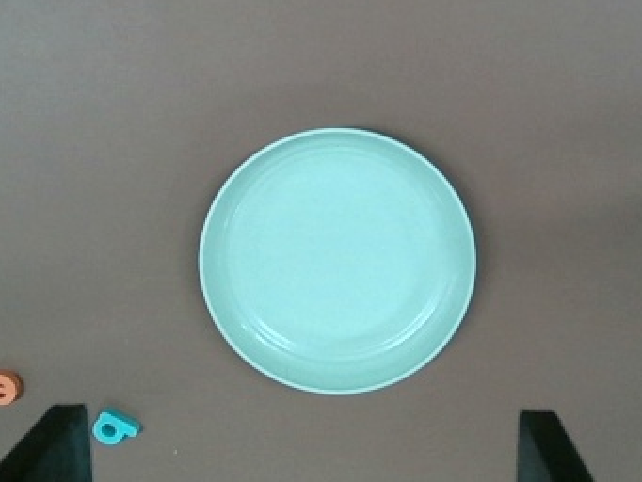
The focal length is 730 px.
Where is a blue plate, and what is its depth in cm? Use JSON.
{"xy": [339, 243], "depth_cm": 54.1}
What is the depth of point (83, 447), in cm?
14.9
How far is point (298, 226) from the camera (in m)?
0.54
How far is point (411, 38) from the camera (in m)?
0.52
